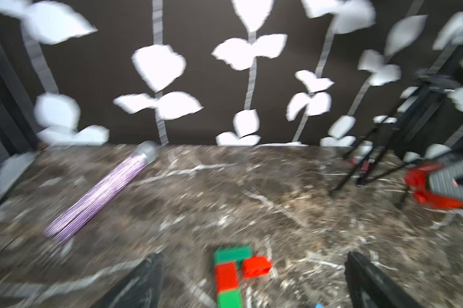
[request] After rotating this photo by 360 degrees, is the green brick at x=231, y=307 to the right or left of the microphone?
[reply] Right.
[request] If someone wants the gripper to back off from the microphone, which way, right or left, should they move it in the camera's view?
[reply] Right.
